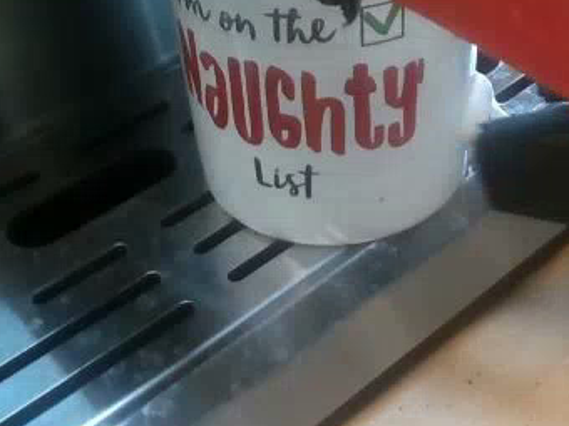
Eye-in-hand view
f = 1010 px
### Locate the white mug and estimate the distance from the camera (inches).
x=320, y=126, 9.6 in

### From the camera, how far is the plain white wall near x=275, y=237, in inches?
This image doesn't seem to have a plain white wall in it.

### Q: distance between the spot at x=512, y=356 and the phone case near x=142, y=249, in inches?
I'd need a view that shows the phone case, and this one doesn't.

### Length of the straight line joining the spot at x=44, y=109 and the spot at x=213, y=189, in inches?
approx 2.8 in

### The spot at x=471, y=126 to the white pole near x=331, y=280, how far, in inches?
I can't see the white pole here.

